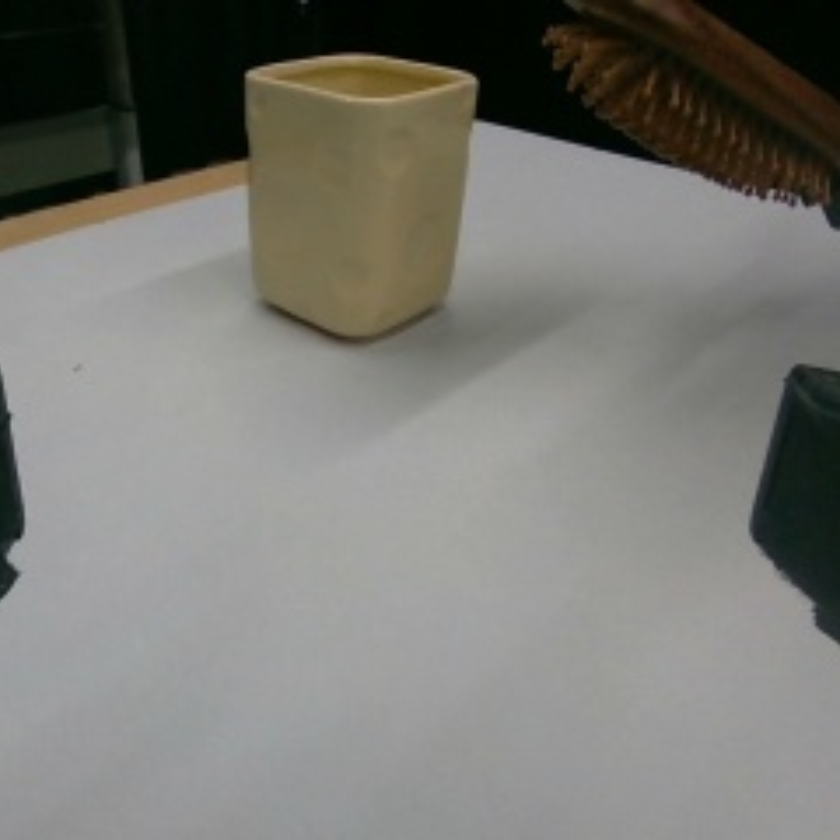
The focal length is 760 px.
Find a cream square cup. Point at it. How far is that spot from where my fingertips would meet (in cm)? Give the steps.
Where the fingertips would meet: at (401, 463), depth ≈ 11.2 cm
Cream square cup: at (355, 117), depth ≈ 29.2 cm
Forward = object depth - fingertip depth = 29.2 - 11.2 = 18.0 cm
Right of the fingertips ≈ 0.0 cm
Down from the fingertips ≈ -12.3 cm
Total distance = √(forward² + right² + down²) = √(18.0² + 0.0² + (-12.3)²) = 21.8 cm
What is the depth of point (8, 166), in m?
1.65
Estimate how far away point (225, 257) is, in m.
0.44
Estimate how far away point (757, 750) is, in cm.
19.0
